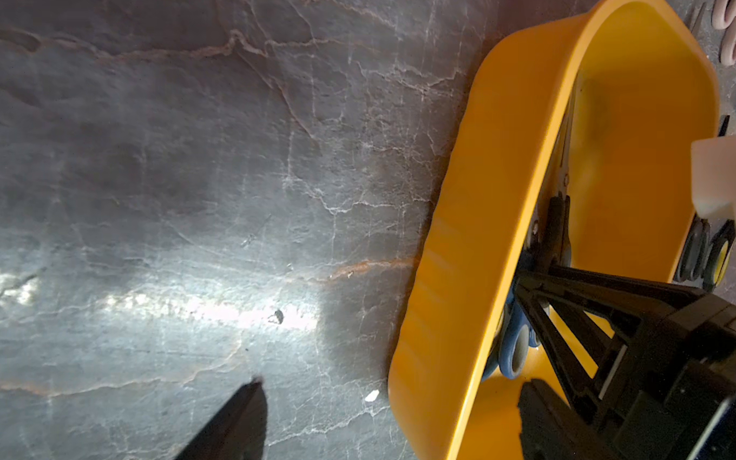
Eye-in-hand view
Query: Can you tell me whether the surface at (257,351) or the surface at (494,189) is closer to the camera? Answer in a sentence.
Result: The surface at (494,189) is the nearer one.
